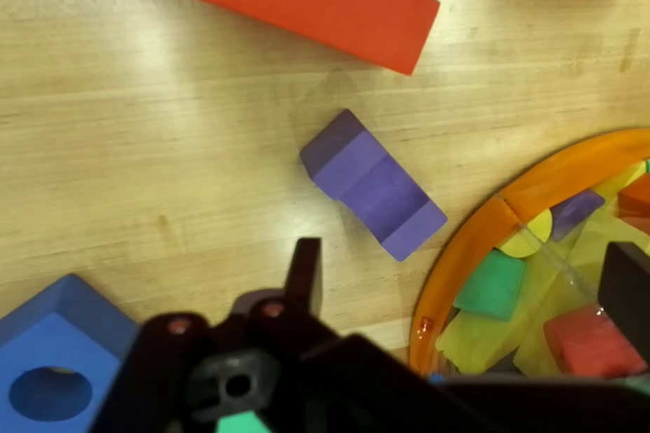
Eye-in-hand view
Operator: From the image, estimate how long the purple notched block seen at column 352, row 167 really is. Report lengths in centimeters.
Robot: about 8.4 cm
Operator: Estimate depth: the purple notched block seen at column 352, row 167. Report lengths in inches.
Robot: about 10.1 in
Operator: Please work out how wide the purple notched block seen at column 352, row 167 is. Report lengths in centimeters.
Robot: about 3.5 cm
